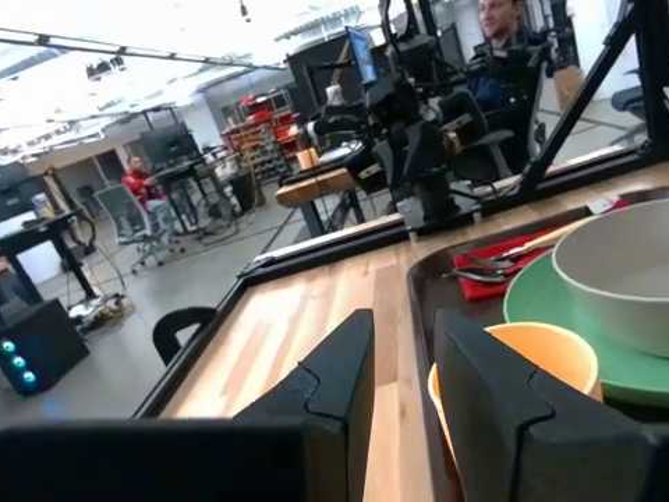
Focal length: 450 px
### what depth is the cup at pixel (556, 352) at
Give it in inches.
Looks like 9.7 in.

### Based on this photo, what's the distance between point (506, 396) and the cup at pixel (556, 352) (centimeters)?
Around 21.1 cm.

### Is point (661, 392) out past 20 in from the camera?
Nope.

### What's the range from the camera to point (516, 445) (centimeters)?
Roughly 6.1 cm.

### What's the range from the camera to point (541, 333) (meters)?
0.251 m from the camera.

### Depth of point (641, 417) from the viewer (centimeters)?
Its depth is about 27.5 cm.

